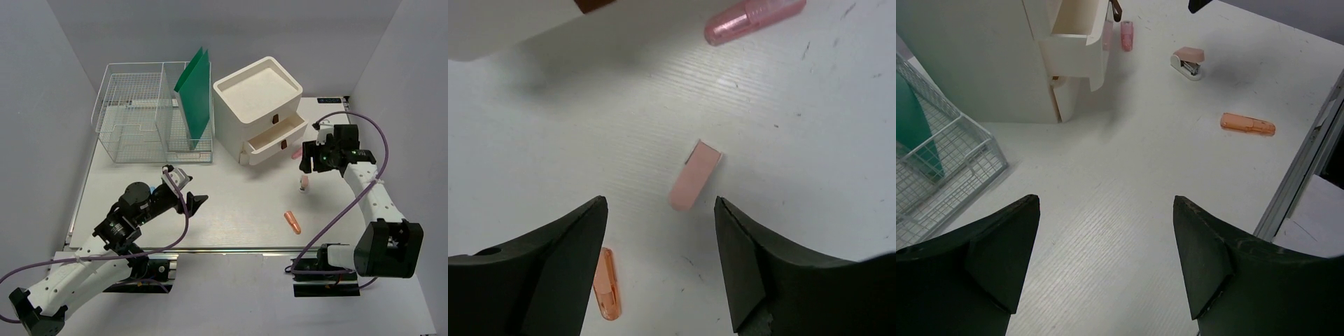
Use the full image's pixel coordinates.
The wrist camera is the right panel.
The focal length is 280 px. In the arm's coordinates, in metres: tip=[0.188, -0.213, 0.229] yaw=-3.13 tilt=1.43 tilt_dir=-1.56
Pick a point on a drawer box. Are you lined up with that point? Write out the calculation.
Drawer box: at (979, 62)
Going straight down, the gripper lands at: (1110, 278)
Gap right in the image: about -0.172 m
Gap up in the image: about 0.242 m
Image right, in the arm's axes = (cos(yaw), sin(yaw)) = (cos(-3.13), sin(-3.13)) = (-1.000, -0.012)
Image up, in the arm's axes = (-sin(yaw), cos(yaw)) = (0.012, -1.000)
Move = gap right * image right + gap up * image up = -0.172 * (-1.000, -0.012) + 0.242 * (0.012, -1.000) = (0.175, -0.240) m
Goal = tip + move = (0.188, -0.213) + (0.175, -0.240) = (0.363, -0.453) m
Length of the move = sqrt(0.175^2 + (-0.240)^2) = 0.297 m
Lined up (within 0.02 m)? 0.297 >= 0.02, so no
